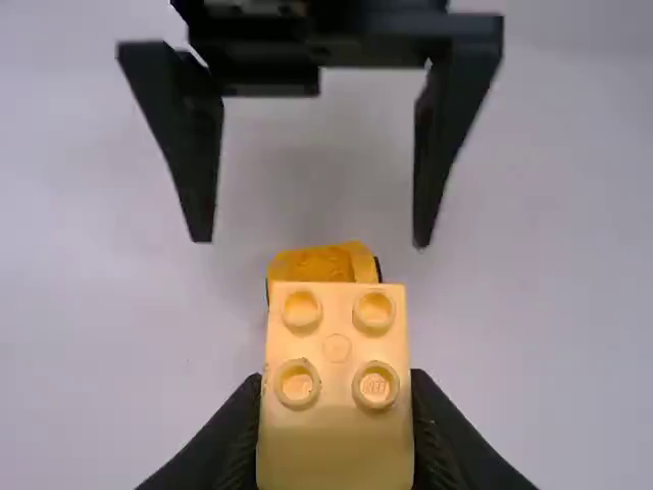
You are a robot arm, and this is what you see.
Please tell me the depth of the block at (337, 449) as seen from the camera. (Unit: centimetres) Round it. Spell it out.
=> eight centimetres
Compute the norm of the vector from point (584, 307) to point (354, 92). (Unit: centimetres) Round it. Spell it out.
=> twenty-two centimetres
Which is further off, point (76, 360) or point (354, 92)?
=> point (354, 92)
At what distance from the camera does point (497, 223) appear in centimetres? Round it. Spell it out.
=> twenty-four centimetres
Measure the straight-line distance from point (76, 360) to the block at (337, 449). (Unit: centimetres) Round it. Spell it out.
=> twenty centimetres
